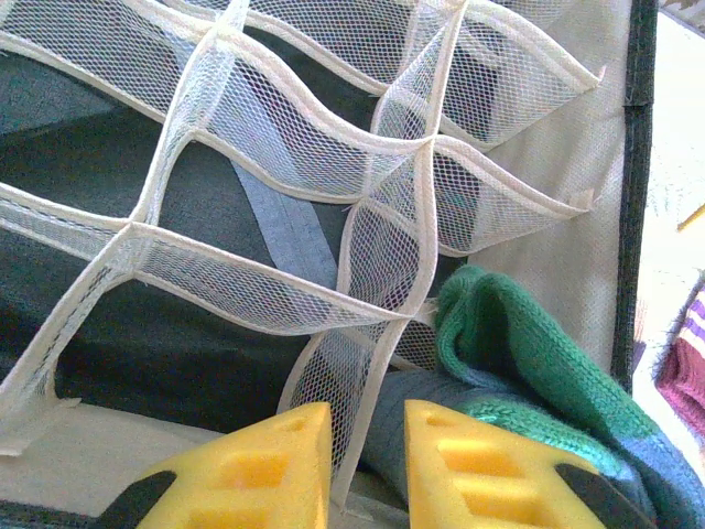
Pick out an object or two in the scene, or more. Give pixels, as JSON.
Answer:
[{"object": "mesh divider", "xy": [364, 365]}]

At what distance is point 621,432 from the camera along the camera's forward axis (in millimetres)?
90

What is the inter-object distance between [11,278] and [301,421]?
14.1 centimetres

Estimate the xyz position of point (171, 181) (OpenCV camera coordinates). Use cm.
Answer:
(-7.9, -3.6, 18.3)

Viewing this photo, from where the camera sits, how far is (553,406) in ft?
0.327

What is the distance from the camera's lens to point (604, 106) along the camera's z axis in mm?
170

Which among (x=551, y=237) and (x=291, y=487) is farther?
(x=551, y=237)

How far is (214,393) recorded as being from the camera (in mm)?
173

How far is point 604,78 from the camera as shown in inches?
6.80

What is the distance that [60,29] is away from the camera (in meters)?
0.172

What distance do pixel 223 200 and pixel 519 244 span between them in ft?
0.442

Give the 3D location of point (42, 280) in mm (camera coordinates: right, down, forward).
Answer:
(-118, 6, 160)

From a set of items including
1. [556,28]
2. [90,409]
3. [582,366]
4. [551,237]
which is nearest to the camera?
[582,366]

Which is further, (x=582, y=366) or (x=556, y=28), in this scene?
(x=556, y=28)

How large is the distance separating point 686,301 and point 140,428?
0.372 metres

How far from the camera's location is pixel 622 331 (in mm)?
144

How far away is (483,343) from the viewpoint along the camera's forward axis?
0.375 feet

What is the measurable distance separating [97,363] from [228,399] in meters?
0.051
